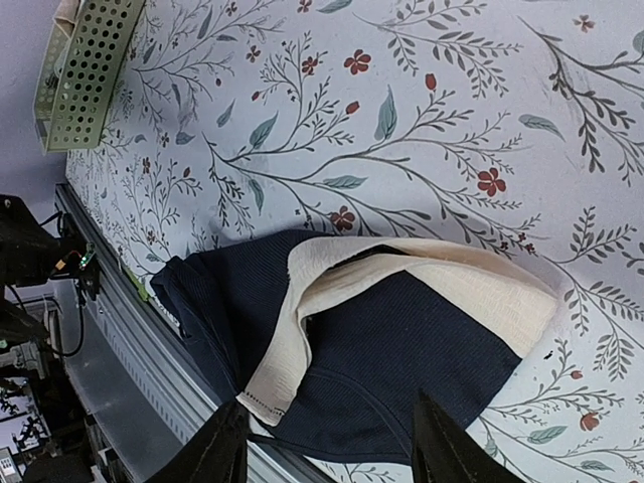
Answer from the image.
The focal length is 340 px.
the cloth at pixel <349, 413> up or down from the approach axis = down
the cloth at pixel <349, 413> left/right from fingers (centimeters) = right by 1.6
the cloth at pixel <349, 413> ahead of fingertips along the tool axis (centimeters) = 7.8
